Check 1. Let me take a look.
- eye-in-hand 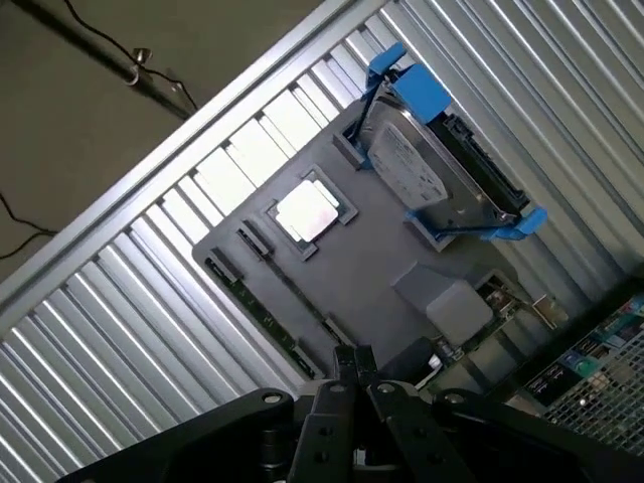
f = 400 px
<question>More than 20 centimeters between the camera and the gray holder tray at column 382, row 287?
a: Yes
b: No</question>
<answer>a</answer>
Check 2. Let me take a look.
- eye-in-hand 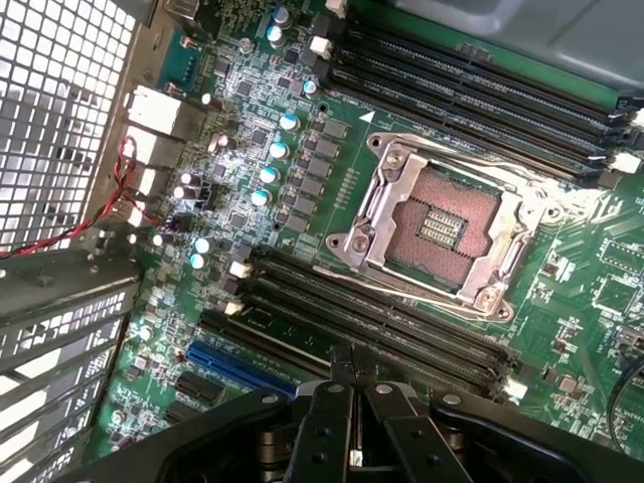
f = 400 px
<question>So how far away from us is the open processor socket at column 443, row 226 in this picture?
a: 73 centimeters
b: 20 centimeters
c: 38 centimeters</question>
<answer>b</answer>
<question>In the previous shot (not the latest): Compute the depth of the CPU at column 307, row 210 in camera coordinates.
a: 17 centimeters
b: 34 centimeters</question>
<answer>b</answer>
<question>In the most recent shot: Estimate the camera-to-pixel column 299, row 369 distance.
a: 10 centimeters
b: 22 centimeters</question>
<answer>b</answer>
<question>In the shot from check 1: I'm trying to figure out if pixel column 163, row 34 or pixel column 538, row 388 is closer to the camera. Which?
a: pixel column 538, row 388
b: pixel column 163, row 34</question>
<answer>a</answer>
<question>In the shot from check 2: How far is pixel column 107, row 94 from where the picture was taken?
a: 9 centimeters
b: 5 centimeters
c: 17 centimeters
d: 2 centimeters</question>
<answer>c</answer>
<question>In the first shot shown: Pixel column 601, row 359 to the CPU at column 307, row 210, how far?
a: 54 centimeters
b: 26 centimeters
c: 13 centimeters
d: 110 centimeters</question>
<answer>b</answer>
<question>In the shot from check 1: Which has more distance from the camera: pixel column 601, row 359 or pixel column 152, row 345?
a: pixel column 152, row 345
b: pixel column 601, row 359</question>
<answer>a</answer>
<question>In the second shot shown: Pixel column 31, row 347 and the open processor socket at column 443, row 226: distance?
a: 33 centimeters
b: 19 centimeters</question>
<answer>b</answer>
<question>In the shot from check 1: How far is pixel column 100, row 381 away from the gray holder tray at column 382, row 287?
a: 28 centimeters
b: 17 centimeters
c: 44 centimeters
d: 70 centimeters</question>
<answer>a</answer>
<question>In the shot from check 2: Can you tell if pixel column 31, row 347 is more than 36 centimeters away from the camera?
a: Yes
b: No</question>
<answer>b</answer>
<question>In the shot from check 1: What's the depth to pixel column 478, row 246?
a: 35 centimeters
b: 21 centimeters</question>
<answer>a</answer>
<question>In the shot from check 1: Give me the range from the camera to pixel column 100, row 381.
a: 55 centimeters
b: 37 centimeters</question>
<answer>b</answer>
